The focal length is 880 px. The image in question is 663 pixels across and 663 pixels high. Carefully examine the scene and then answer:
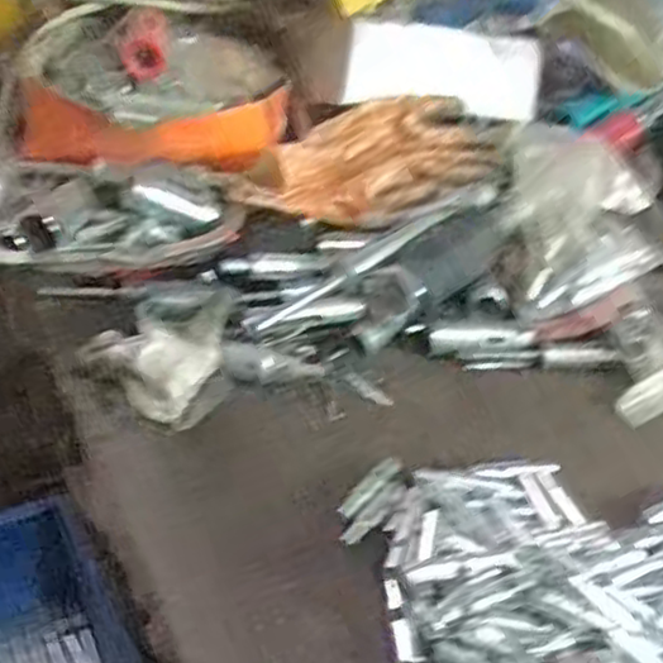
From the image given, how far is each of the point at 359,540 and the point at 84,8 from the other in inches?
17.45

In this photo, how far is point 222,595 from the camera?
44.6 centimetres

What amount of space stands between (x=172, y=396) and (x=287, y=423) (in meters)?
0.07

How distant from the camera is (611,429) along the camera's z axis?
560 millimetres

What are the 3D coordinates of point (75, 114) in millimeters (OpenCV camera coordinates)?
(-170, -144, 585)

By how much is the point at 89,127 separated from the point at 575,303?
0.35 meters

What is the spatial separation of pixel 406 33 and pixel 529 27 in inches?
4.83

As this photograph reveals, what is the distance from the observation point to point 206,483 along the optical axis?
1.657ft

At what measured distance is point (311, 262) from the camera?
0.60 metres

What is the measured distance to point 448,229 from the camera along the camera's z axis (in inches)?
24.18

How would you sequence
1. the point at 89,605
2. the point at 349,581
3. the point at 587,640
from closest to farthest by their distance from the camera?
the point at 587,640, the point at 349,581, the point at 89,605

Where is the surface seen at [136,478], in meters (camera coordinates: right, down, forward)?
(-0.116, 0.087, 0.514)

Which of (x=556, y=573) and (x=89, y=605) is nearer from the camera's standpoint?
(x=556, y=573)

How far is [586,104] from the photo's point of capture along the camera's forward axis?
0.73m

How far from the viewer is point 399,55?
648 millimetres

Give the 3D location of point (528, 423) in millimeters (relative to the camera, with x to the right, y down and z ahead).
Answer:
(126, 59, 563)

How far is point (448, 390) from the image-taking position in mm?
576

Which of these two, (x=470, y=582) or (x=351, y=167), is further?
(x=351, y=167)

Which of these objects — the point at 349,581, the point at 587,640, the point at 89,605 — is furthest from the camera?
the point at 89,605

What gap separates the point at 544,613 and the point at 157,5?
1.626 feet

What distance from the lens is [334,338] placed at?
0.58 m

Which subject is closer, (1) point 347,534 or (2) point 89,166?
(1) point 347,534

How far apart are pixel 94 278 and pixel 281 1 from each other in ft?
0.81
